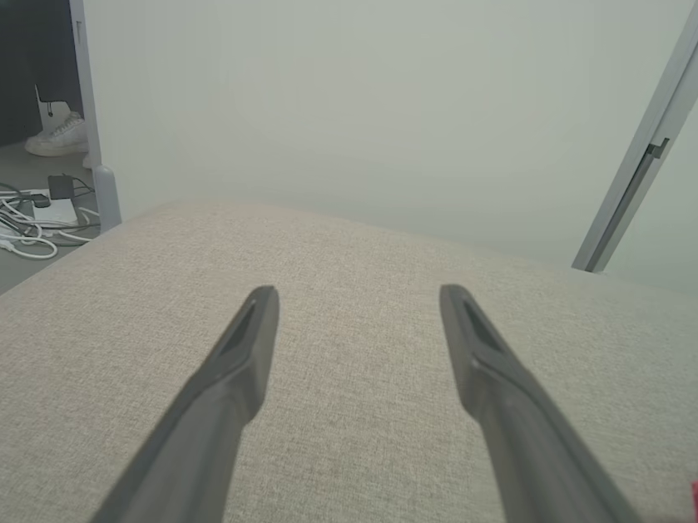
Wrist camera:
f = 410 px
- sensor-to-point (507, 378) distance (cm): 7.4
- point (52, 199) camera distance (cm): 130.2
- point (94, 270) z distance from camera (cm): 35.8
